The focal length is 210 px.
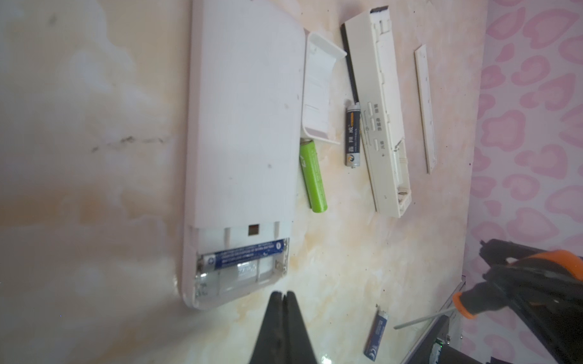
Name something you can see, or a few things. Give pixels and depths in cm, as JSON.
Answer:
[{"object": "remote", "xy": [245, 123], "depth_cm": 8.9}, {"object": "blue battery", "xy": [245, 256], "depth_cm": 9.6}]

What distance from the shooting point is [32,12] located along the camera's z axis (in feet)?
0.186

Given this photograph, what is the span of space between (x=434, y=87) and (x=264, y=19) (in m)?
0.294

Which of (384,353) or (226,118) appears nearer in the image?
(226,118)

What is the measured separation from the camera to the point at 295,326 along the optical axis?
0.071 m

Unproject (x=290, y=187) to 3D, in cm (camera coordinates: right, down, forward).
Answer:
(-0.1, 0.3, 10.8)

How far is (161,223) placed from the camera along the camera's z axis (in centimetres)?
8.4

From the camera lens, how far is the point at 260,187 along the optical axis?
96 mm

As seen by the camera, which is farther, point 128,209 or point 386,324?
point 386,324

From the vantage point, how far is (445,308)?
44.6 centimetres

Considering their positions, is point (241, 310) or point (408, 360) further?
point (408, 360)

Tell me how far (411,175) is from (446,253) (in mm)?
249

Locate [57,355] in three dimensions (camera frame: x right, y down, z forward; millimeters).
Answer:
(-76, 53, 65)

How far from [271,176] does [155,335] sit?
7.8cm

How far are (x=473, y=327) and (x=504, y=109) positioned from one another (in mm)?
520

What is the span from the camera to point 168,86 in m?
0.082

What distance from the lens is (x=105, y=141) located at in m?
0.070

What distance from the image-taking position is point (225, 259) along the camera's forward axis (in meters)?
0.089
